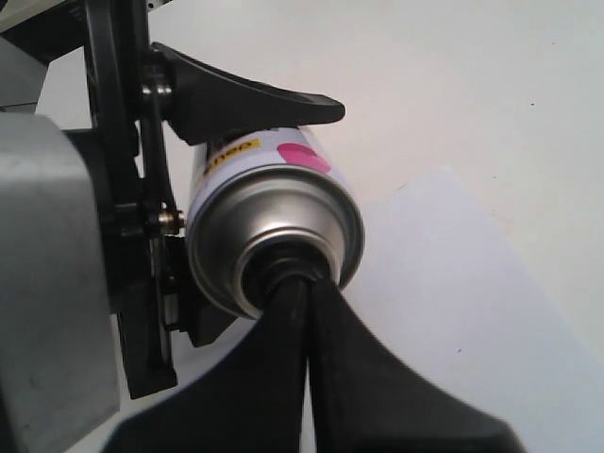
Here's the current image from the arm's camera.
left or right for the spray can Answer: Left
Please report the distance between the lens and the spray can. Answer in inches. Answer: 5.5 inches
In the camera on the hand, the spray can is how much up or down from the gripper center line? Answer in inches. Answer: Up by 1.1 inches
